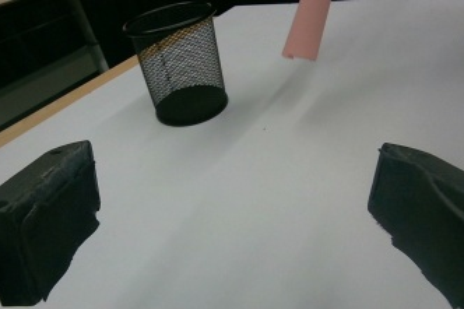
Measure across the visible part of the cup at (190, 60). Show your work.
Actual span ≈ 7.7 cm
Edges: (143, 79), (216, 50)
Apparent span = √((216 − 143)² + (79 − 50)²) = 79 px
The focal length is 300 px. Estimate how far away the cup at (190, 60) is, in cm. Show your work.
Depth = focal length × actual span / apparent span = 300 × 7.7 / 79 = 29.2 cm
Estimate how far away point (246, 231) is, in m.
0.20
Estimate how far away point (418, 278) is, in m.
0.15
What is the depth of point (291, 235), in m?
0.19
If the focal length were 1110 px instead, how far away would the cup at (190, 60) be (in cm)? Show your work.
Depth = focal length × actual span / apparent span = 1110 × 7.7 / 79 = 108.2 cm
